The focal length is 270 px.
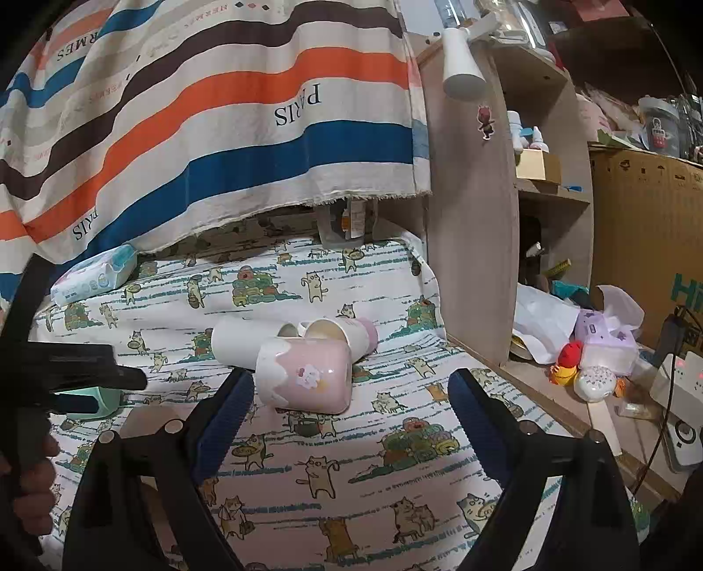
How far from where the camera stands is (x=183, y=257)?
1.482ft

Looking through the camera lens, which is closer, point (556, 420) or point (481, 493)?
point (481, 493)

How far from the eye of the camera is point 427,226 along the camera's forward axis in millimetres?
450

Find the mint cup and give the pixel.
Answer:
(110, 401)

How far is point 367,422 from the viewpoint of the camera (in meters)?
0.27

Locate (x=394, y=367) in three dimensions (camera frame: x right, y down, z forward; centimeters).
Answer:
(6.0, 9.9, 36.7)

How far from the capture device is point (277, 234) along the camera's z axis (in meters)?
0.53

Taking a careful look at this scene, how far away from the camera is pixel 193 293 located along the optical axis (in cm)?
37.8

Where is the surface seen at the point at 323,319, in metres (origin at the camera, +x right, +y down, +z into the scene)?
(-0.038, 0.031, 0.365)

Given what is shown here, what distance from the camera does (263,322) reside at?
35.9 cm

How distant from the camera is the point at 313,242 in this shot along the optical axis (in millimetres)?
490

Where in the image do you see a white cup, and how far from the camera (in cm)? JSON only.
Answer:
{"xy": [246, 343], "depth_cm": 34.3}

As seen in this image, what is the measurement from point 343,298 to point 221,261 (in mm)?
231

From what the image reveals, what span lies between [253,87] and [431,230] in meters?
0.39

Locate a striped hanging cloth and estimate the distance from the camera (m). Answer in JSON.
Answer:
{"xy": [197, 110], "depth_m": 0.283}

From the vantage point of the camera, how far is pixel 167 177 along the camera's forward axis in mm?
341

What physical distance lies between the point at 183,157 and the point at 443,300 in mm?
488

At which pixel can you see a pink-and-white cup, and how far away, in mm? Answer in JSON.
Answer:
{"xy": [303, 374], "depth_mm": 251}

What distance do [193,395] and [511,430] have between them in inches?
15.03

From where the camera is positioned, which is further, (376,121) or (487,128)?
(376,121)

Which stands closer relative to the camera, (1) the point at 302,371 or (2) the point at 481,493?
(2) the point at 481,493
